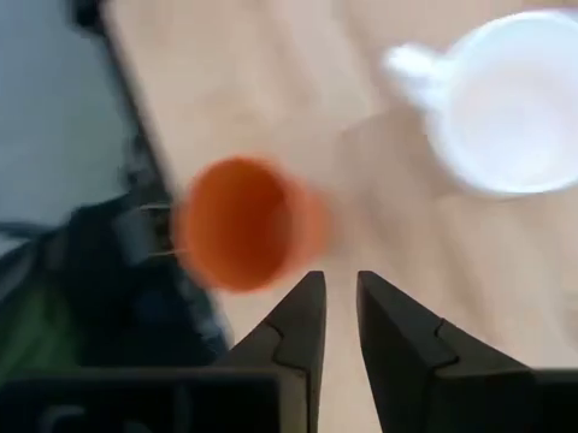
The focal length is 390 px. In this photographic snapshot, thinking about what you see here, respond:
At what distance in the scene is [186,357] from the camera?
36.1 cm

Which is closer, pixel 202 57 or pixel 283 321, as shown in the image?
pixel 283 321

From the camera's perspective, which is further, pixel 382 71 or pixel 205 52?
pixel 205 52

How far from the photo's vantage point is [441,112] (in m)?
0.184

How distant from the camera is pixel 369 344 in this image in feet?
0.295

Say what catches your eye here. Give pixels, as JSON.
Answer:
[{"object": "cup", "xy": [247, 223]}]

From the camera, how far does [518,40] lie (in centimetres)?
17.5

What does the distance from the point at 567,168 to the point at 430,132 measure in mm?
120

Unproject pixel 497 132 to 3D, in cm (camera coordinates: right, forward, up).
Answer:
(9.9, 18.0, 4.0)

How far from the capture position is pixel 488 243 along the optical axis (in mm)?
260

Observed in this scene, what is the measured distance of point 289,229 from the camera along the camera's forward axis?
12.22 inches

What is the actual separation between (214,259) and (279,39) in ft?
0.640

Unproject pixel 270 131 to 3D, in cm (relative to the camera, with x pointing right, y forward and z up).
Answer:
(-1.5, 32.3, 6.9)

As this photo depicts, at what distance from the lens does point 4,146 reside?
0.923 m

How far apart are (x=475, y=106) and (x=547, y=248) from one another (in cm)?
12.6

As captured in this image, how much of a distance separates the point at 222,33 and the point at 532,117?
0.262 metres

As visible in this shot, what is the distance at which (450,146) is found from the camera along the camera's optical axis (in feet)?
0.592

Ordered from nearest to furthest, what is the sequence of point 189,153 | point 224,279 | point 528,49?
1. point 528,49
2. point 224,279
3. point 189,153
